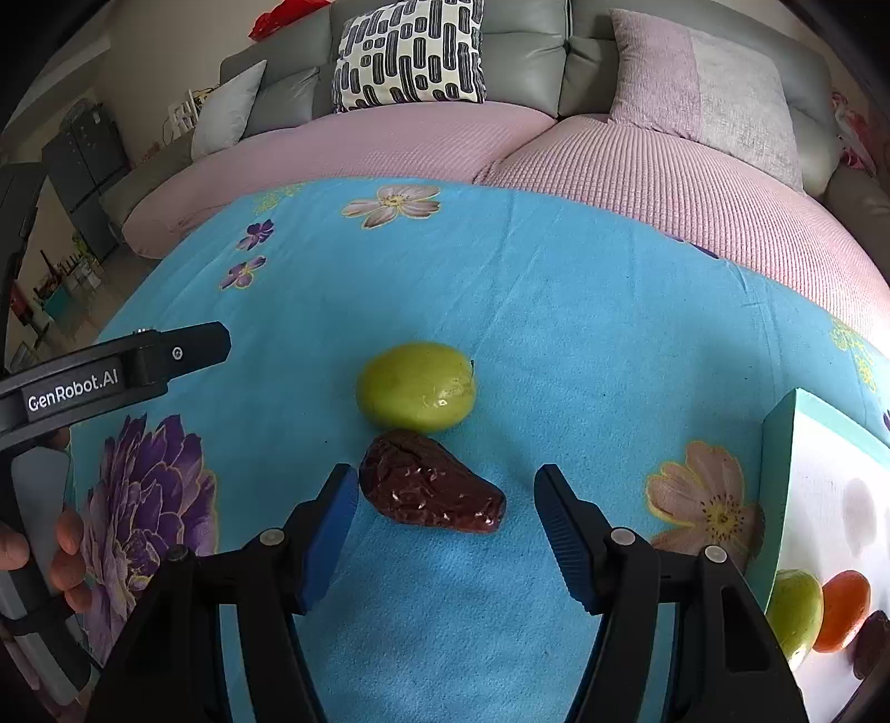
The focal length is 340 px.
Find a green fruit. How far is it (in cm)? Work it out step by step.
Position in the image: (421, 385)
Edges: (356, 387), (475, 387)
Span in the image = 475 − 356 = 119 px
Actual span ≈ 4.8 cm
Depth = focal length × actual span ÷ span in the image = 340 × 4.8 ÷ 119 = 13.7 cm
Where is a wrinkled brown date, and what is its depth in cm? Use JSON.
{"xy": [415, 483], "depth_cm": 10.7}
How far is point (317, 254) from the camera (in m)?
0.231
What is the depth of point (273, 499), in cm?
13.2
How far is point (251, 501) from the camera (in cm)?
13.2
